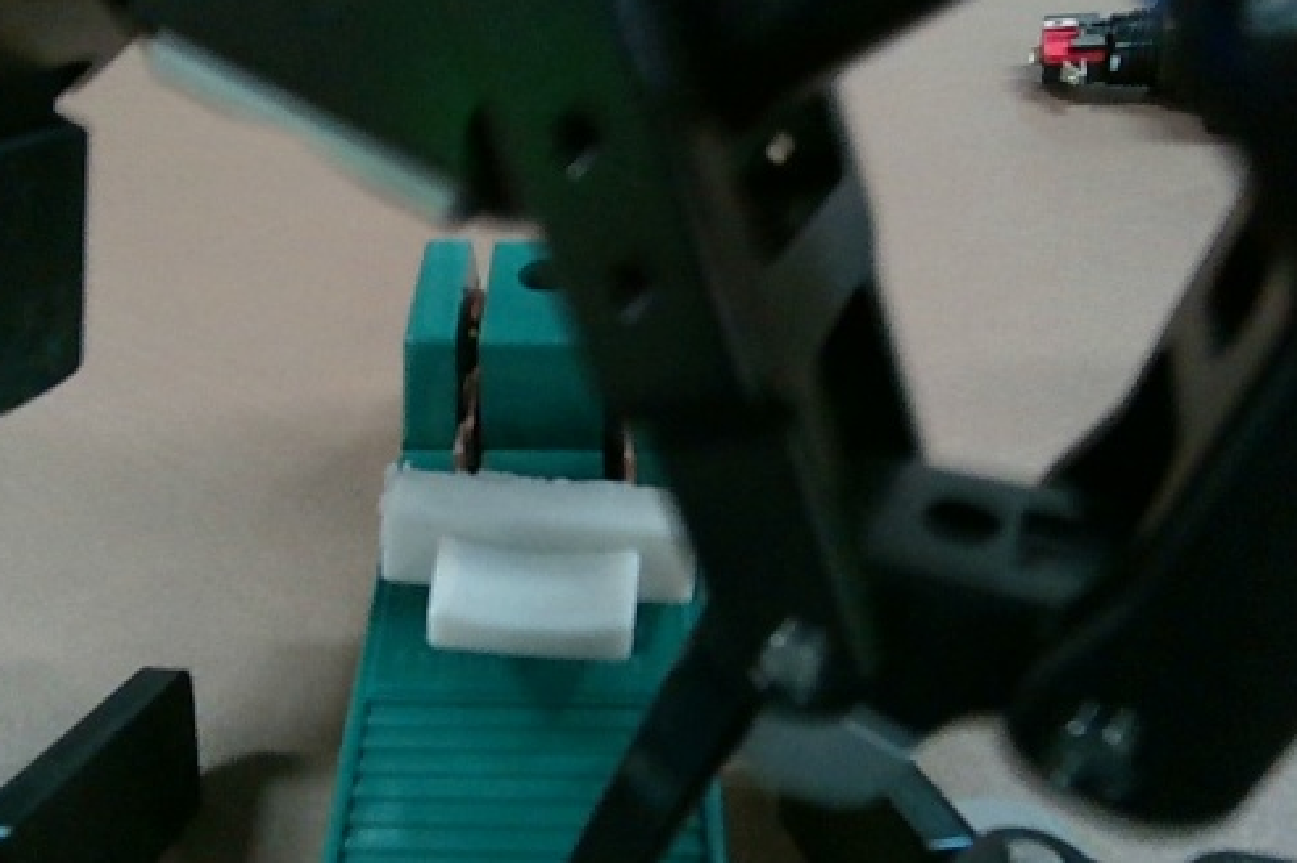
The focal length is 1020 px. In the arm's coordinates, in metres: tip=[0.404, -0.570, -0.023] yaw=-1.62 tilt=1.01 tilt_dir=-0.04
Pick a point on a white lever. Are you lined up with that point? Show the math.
White lever: pixel (530, 569)
Going straight down, the gripper lands at: (496, 720)
Error right in the image ≈ 0.009 m
Error up in the image ≈ -0.017 m (measured parallel to the ground, though from here the point appears above the landing spot)
Image right, in the arm's axes = (cos(yaw), sin(yaw)) = (cos(-1.62), sin(-1.62)) = (-0.049, -0.999)
Image up, in the arm's axes = (-sin(yaw), cos(yaw)) = (0.999, -0.049)
Move = error right × image right + error up × image up = 0.009 × (-0.049, -0.999) + (-0.017) × (0.999, -0.049) = (-0.017, -0.008) m
New position = tip + move = (0.404, -0.570) + (-0.017, -0.008) = (0.387, -0.578) m
Length of the move = √((-0.017)² + (-0.008)²) = 0.019 m
Lined up (within 0.02 m)? 0.019 < 0.02, so yes
